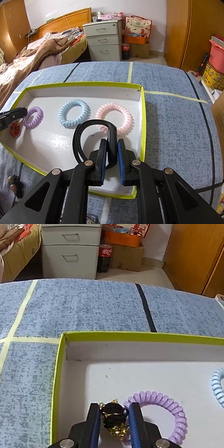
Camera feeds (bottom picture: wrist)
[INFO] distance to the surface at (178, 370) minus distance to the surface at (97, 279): -115.1 centimetres
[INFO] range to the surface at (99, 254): 128.2 centimetres
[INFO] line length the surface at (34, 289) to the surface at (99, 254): 117.8 centimetres
